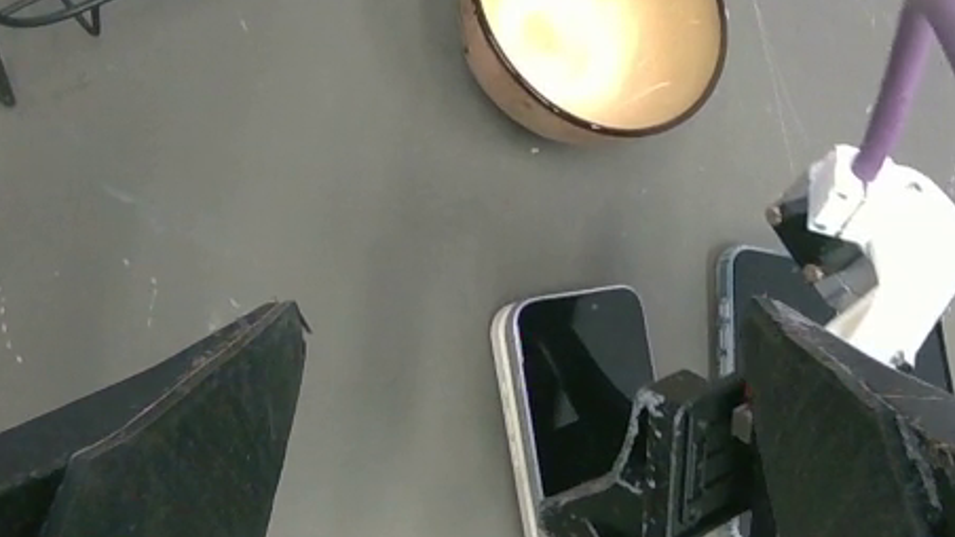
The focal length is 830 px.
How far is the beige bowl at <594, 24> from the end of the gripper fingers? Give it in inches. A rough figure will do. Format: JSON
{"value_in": 11}
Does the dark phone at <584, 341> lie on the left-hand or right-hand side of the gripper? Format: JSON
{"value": "right"}
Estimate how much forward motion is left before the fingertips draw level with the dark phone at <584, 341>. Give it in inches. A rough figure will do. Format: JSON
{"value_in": 4}
